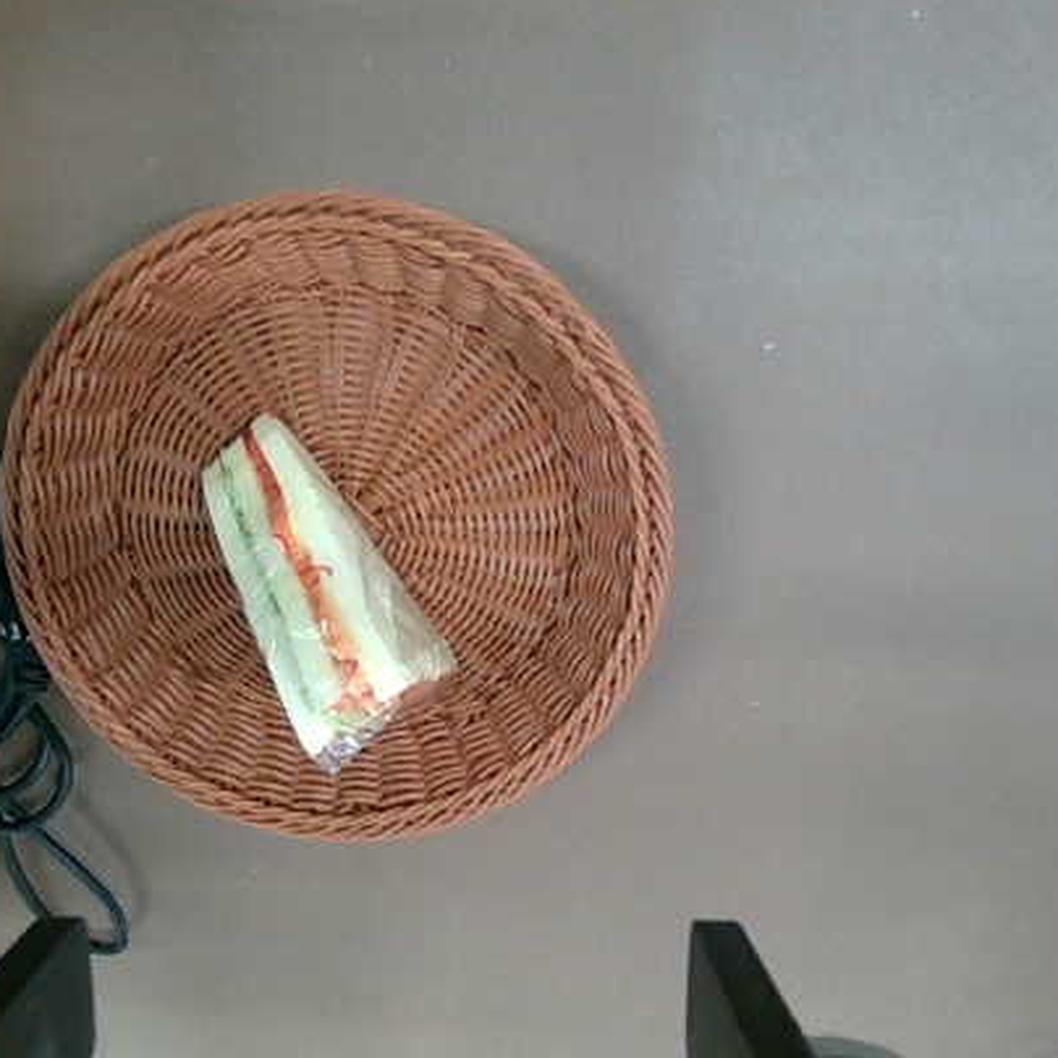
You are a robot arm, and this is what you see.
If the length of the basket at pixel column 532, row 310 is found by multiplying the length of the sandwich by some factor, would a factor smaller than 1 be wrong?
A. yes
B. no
A. yes

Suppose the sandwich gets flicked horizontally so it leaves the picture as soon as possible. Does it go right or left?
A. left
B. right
A. left

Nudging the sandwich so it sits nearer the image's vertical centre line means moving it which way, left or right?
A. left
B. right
B. right

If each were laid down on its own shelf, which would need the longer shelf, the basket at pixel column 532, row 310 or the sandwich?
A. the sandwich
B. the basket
B. the basket

